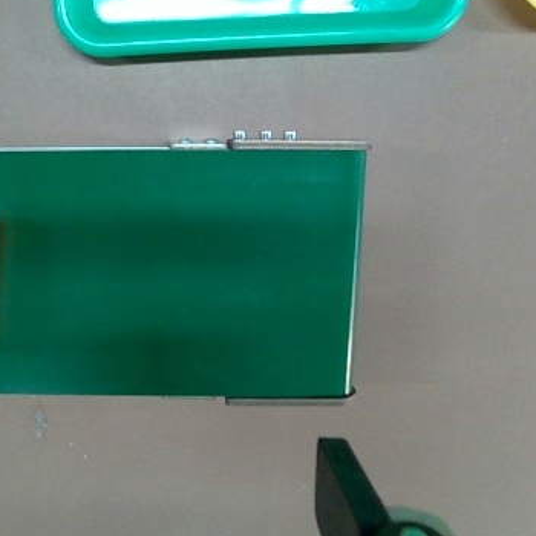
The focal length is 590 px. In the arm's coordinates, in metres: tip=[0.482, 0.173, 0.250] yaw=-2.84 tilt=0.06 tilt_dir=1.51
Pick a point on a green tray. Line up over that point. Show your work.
Green tray: pixel (156, 271)
Where the gripper would land: (171, 284)
Error right in the image ≈ -0.008 m
Error up in the image ≈ 0.008 m
Image right, in the arm's axes = (cos(yaw), sin(yaw)) = (cos(-2.84), sin(-2.84)) = (-0.955, -0.297)
Image up, in the arm's axes = (-sin(yaw), cos(yaw)) = (0.297, -0.955)
Move = error right · image right + error up · image up = -0.008 · (-0.955, -0.297) + 0.008 · (0.297, -0.955) = (0.010, -0.005) m
Target = tip + move = (0.482, 0.173) + (0.010, -0.005) = (0.492, 0.168) m
Length of the move = √(0.010² + (-0.005)²) = 0.011 m
Lined up to begin with (within 0.02 m)? 0.011 < 0.02, so yes
